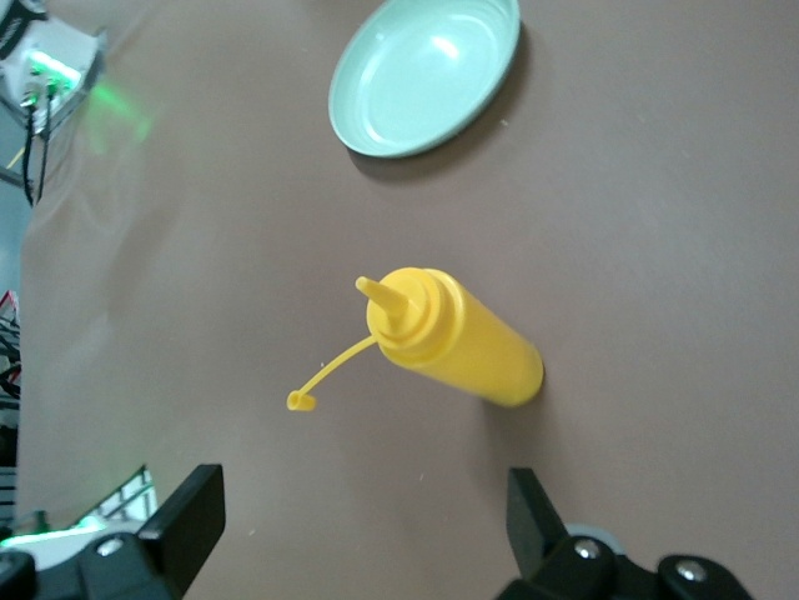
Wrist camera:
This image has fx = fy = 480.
- What does the arm have to do, in the gripper's frame, to bring its fingertips to the yellow squeeze bottle @ (431, 328)? Answer in a sentence.
- Expressed in the hand's own frame, the displacement to the yellow squeeze bottle @ (431, 328) is 23 mm to the right, 44 mm up and 44 mm forward.
- Which direction, left or right, aligns the end effector with the mint-green plate @ (426, 63)? Answer in a sentence.
- With respect to the fingers, the mint-green plate @ (426, 63) is located on the right.
- How far must I push the gripper forward so the fingertips line up with the mint-green plate @ (426, 63)? Answer in a sentence.
- For the fingertips to be even with the mint-green plate @ (426, 63), the arm must advance 328 mm.
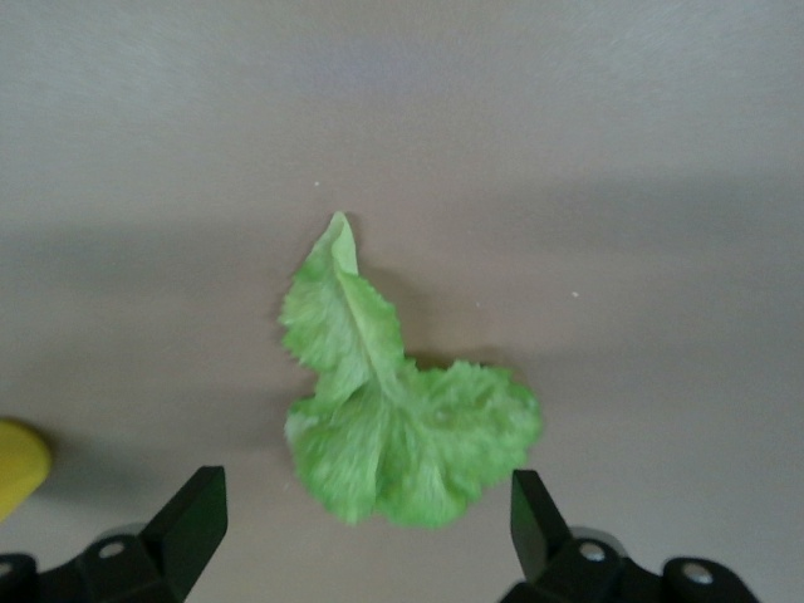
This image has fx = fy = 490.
- Which direction, left or right, aligns the end effector with the yellow bottle @ (27, 461)? Answer in a sentence.
- With respect to the fingers, the yellow bottle @ (27, 461) is located on the left.
- How far must I push the gripper forward so the fingertips line up with the yellow bottle @ (27, 461)? Answer in a sentence.
- For the fingertips to be even with the yellow bottle @ (27, 461), the arm must advance 79 mm.
